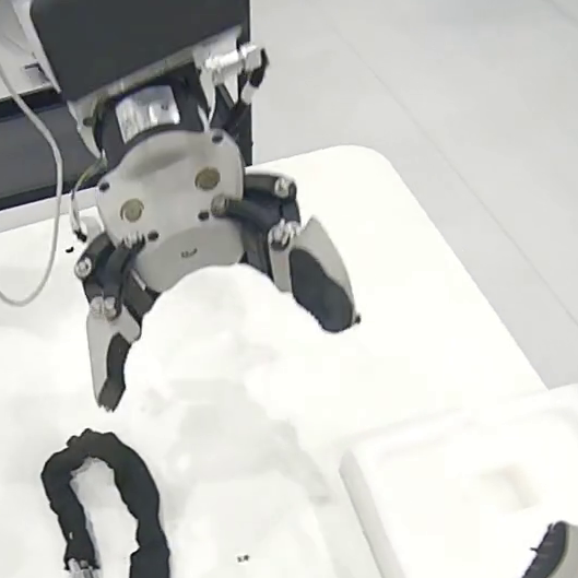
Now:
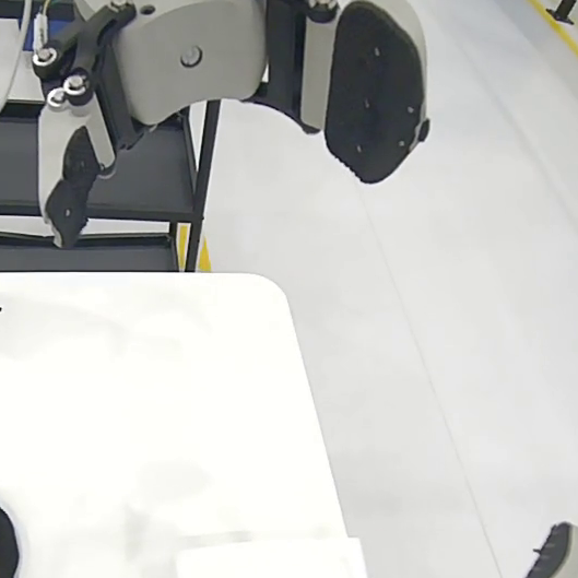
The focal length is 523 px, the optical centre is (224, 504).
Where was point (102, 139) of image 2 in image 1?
moved
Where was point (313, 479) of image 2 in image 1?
[484, 338]
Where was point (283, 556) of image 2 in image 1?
[484, 425]
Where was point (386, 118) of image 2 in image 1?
moved
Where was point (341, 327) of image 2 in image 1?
hidden
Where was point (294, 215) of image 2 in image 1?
[336, 145]
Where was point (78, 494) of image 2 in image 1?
[208, 415]
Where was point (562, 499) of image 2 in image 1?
out of view
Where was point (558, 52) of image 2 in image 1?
out of view
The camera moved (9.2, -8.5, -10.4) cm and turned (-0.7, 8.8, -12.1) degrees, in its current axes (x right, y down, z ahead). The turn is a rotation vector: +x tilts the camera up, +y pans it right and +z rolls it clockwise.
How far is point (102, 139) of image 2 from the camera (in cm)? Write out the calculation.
In image 1: it moved, so can't triangulate
Estimated depth ≈ 19.8 cm
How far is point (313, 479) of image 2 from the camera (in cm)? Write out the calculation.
In image 1: (484, 338)
Lens distortion: too large to triangulate
Estimated depth ≈ 61.8 cm
